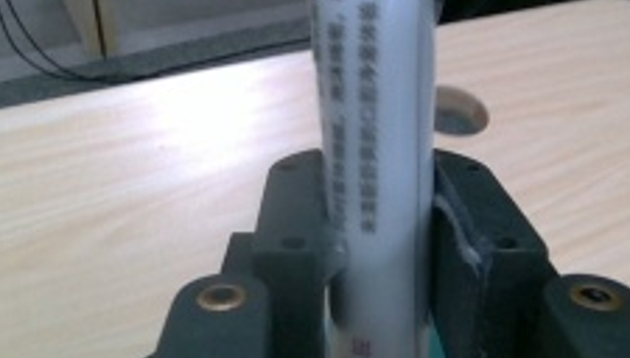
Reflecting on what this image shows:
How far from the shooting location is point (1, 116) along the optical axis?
1.062 feet

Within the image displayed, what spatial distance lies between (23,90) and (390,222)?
59.23 inches

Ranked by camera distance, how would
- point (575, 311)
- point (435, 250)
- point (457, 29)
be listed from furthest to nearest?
point (457, 29), point (435, 250), point (575, 311)

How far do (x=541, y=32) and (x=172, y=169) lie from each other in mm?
291

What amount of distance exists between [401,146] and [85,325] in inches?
7.75

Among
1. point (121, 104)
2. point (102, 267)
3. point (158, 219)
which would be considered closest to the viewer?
point (102, 267)

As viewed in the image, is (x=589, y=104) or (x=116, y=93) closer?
(x=116, y=93)

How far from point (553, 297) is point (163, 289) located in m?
0.208

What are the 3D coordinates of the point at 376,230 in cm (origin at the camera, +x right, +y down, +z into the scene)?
(0.9, 0.7, 8.6)

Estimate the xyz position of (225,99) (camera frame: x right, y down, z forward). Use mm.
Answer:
(-52, -46, 350)

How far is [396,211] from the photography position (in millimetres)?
86

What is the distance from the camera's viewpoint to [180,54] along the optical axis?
160.4 centimetres

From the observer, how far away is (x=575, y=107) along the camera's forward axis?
0.374 metres

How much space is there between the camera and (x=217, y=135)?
327mm

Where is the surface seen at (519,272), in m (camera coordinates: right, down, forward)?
(0.026, 0.012, 0.076)

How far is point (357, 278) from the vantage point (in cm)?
8.8

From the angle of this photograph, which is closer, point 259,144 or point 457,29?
point 259,144

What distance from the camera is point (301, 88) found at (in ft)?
1.192

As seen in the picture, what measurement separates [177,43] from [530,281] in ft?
5.366

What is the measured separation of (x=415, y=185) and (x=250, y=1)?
1.733m

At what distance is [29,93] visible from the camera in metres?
1.402

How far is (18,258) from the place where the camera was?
0.852ft

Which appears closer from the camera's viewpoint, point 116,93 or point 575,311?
point 575,311
